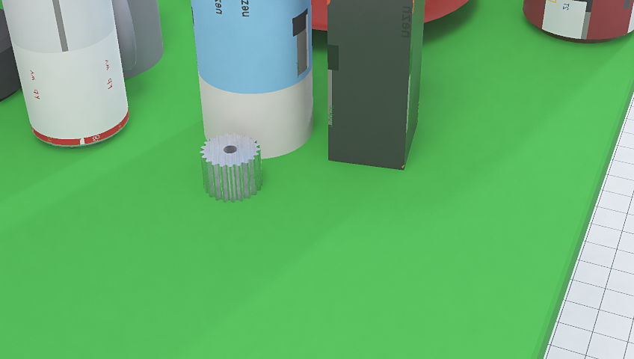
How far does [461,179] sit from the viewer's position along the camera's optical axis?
18.80 inches

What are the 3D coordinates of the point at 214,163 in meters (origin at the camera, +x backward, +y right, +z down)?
(-0.454, -0.050, -0.008)

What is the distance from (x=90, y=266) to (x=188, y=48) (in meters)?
0.21

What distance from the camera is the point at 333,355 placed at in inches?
15.05

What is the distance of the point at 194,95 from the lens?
1.795 ft

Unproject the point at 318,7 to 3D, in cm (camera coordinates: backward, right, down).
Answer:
(-62.8, 0.1, -11.5)

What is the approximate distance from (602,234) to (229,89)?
120.1 cm

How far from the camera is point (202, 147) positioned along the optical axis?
0.47 meters

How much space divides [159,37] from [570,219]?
27.3cm

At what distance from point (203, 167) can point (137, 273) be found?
6.6 centimetres

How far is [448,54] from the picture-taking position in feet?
1.91

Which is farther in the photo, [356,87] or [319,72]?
[319,72]

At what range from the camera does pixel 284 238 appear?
1.450ft

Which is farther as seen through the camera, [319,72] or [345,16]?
[319,72]

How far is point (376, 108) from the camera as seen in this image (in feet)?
1.53

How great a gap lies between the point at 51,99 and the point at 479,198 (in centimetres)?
22.3

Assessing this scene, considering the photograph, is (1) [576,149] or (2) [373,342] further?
(1) [576,149]

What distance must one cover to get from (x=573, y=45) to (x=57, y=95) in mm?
315

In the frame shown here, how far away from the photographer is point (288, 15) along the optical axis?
45.2 centimetres

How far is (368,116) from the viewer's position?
0.47m

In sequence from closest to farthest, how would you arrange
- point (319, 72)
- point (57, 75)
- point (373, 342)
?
point (373, 342)
point (57, 75)
point (319, 72)

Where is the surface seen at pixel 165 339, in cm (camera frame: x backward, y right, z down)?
(-39.1, -6.3, 6.6)

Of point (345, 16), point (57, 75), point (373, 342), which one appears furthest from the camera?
point (57, 75)
